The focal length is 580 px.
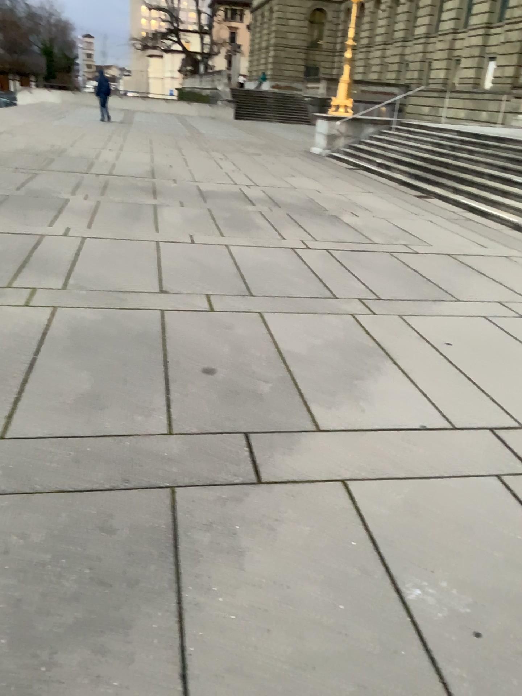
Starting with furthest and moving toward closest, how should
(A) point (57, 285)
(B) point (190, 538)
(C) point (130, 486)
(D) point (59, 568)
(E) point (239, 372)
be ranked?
(A) point (57, 285) > (E) point (239, 372) > (C) point (130, 486) > (B) point (190, 538) > (D) point (59, 568)

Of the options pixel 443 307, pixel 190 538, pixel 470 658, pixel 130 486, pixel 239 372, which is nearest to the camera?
pixel 470 658

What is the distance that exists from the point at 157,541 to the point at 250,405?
111 cm

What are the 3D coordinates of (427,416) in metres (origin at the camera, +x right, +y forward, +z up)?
(0.91, 3.13, -0.41)

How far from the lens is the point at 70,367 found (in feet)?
10.8

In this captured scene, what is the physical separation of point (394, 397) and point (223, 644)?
1904 millimetres

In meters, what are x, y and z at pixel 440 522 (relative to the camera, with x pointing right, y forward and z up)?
(0.73, 2.33, -0.74)

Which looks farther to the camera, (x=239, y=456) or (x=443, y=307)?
(x=443, y=307)

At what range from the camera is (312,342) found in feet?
12.9

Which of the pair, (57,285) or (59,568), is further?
(57,285)

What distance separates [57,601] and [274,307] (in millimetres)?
3010

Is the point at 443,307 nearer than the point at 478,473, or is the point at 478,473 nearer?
the point at 478,473

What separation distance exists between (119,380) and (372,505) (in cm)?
155

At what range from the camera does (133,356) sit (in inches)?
138

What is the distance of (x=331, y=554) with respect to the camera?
2.11 m

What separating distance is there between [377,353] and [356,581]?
206 cm

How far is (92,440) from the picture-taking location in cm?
265

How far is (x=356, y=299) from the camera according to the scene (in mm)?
4867

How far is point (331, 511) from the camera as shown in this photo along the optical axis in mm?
2334

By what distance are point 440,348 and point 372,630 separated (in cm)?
256

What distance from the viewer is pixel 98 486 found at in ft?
7.68

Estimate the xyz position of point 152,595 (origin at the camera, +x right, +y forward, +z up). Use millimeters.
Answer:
(-348, 1861, -824)

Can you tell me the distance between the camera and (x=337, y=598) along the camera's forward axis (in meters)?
1.92
